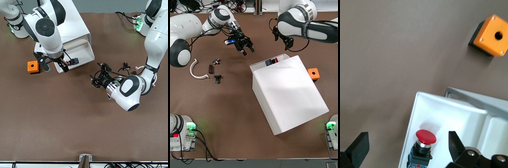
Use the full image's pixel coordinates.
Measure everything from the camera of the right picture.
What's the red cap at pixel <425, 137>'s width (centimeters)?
3.7 centimeters
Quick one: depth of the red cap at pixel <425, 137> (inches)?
9.3 inches
